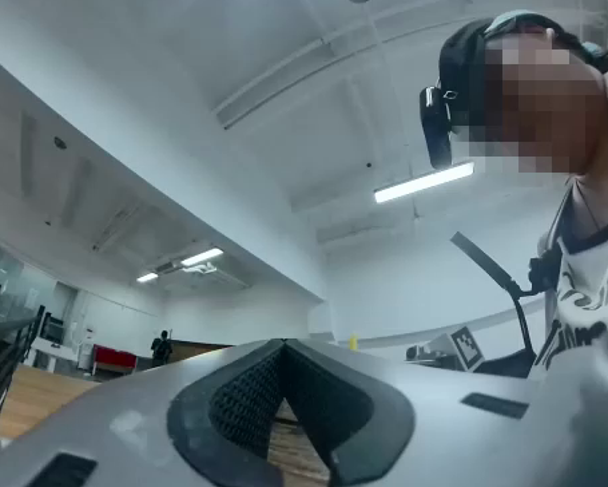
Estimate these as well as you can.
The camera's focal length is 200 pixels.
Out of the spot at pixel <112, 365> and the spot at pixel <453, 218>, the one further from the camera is the spot at pixel <112, 365>.
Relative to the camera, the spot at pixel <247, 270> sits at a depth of 4.89 m.
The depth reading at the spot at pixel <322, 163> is 2.66 m.
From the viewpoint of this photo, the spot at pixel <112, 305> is 4.25 m away.
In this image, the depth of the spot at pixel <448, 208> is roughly 3.07 m.
